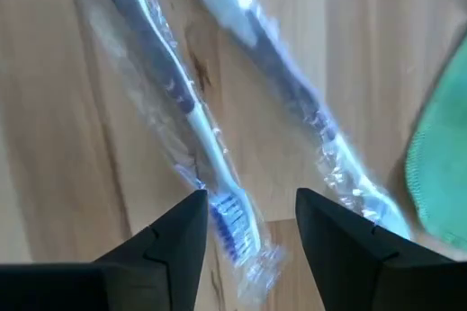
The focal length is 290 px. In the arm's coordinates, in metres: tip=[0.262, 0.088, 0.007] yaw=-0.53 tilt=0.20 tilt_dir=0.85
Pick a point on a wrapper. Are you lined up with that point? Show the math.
Wrapper: pixel (162, 92)
Where the gripper would land: (254, 190)
Offset right in the image ≈ -0.036 m
Offset up in the image ≈ 0.039 m
Image right, in the arm's axes = (cos(yaw), sin(yaw)) = (cos(-0.53), sin(-0.53)) = (0.863, -0.506)
Image up, in the arm's axes = (-sin(yaw), cos(yaw)) = (0.506, 0.863)
Move = offset right · image right + offset up · image up = -0.036 · (0.863, -0.506) + 0.039 · (0.506, 0.863) = (-0.011, 0.052) m
Goal = tip + move = (0.262, 0.088) + (-0.011, 0.052) = (0.251, 0.140) m
Distance to move = √((-0.011)² + 0.052²) = 0.053 m
Lined up (within 0.02 m)? 0.053 ≥ 0.02, so no
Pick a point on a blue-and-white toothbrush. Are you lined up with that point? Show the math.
Blue-and-white toothbrush: pixel (232, 208)
Where the gripper would land: (254, 190)
Offset right in the image ≈ -0.010 m
Offset up in the image ≈ -0.007 m
Image right, in the arm's axes = (cos(yaw), sin(yaw)) = (cos(-0.53), sin(-0.53)) = (0.863, -0.506)
Image up, in the arm's axes = (-sin(yaw), cos(yaw)) = (0.506, 0.863)
Move = offset right · image right + offset up · image up = -0.010 · (0.863, -0.506) + (-0.007) · (0.506, 0.863) = (-0.012, -0.001) m
Goal = tip + move = (0.262, 0.088) + (-0.012, -0.001) = (0.250, 0.087) m
Distance to move = √((-0.012)² + (-0.001)²) = 0.012 m
Lined up (within 0.02 m)? 0.012 < 0.02, so yes
